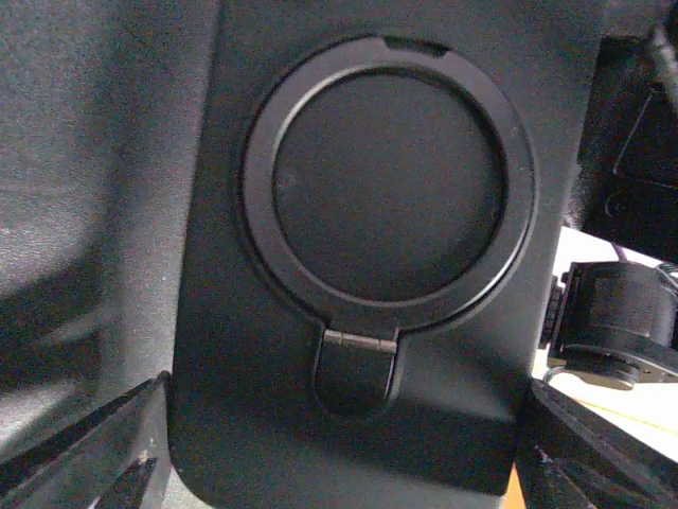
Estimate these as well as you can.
how far apart the spot at pixel [217, 408] and the spot at pixel [234, 99]
In centimetres, please. Just the number.
Answer: 6.1
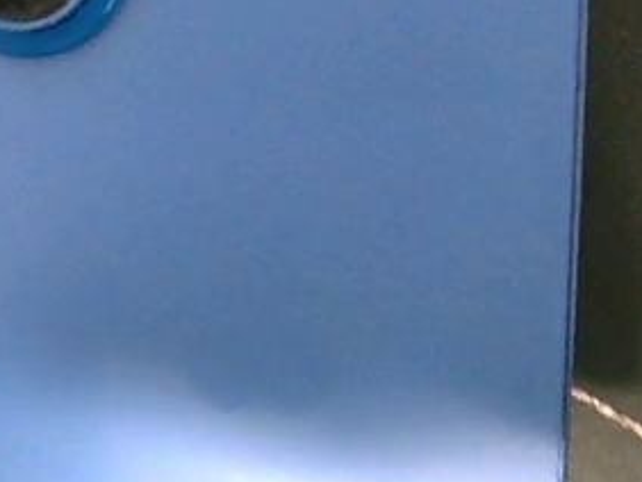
how far apart the spot at pixel [365, 69] and the spot at pixel [221, 23]
In centimetres, please. Just the number.
Answer: 1.6
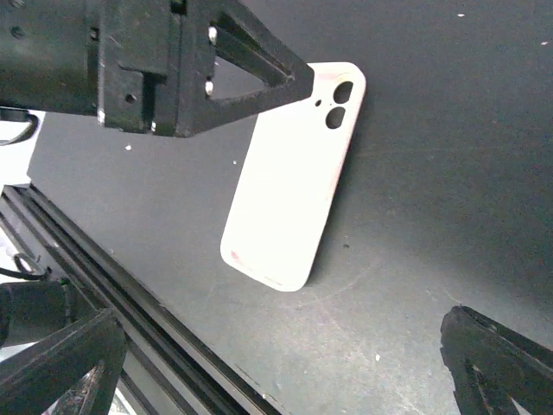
how far apart the spot at pixel [473, 75] and the spot at pixel [120, 210]
In centimetres, please. Just the number.
Answer: 33.2
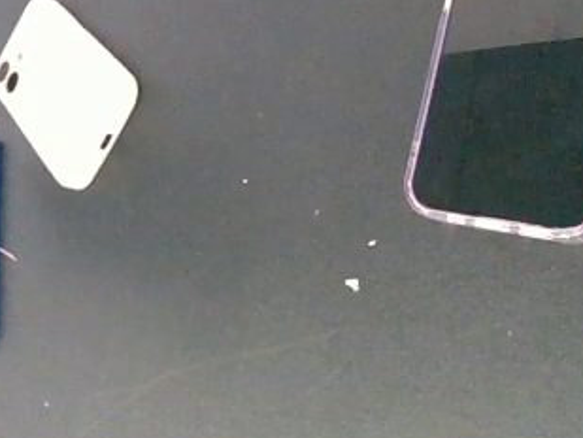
how far apart the spot at pixel [329, 74] and the spot at pixel [553, 208]
In centimetres, please. Just the number.
Answer: 12.4
